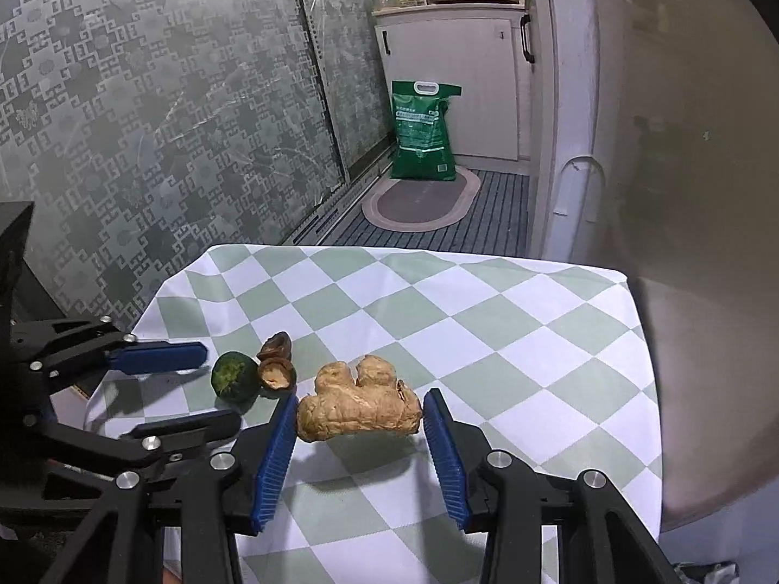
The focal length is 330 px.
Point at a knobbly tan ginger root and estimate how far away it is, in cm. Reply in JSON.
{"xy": [344, 405], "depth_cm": 11.1}
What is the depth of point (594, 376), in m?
0.12
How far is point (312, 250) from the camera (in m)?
0.23
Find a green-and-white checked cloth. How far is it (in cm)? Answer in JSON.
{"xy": [534, 351], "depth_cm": 14.1}
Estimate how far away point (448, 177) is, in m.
1.23
